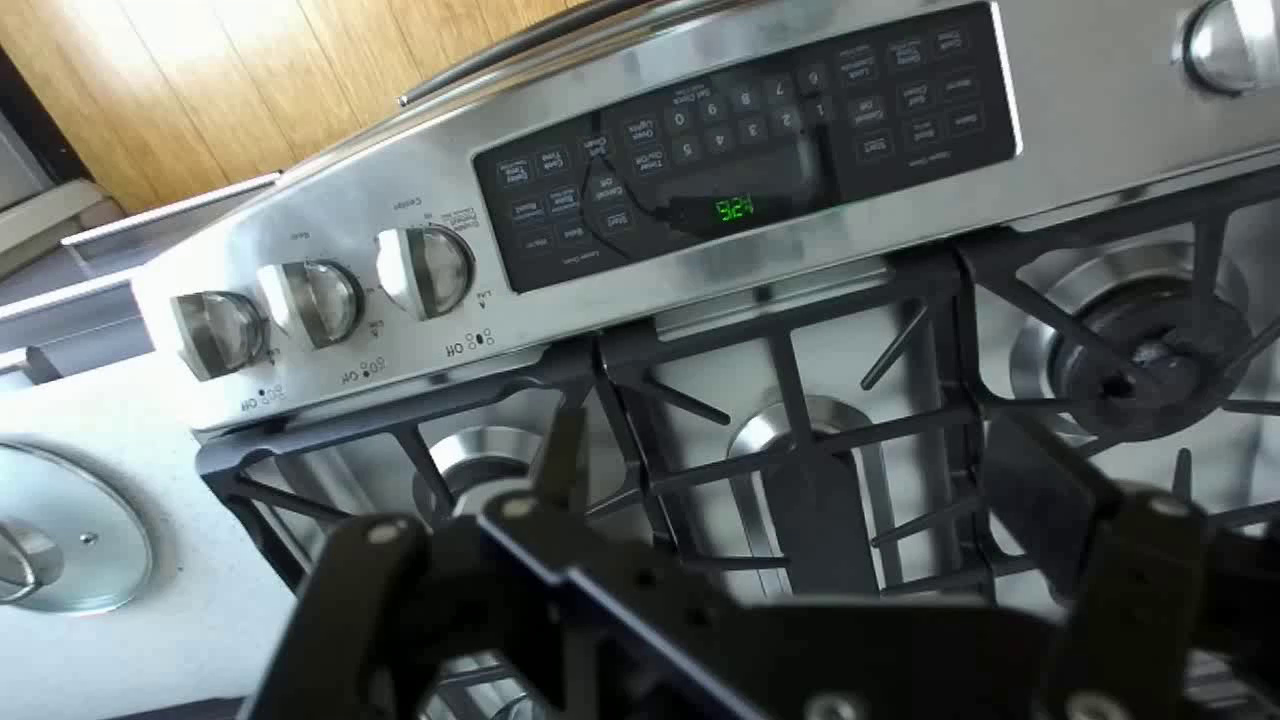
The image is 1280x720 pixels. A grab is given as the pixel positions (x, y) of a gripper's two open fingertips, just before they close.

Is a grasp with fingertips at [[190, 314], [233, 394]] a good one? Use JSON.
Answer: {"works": false, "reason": "slips"}

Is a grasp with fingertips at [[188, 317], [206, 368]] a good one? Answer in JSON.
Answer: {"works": false, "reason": "slips"}

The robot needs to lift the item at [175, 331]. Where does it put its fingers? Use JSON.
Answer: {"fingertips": [[181, 379], [245, 332]]}

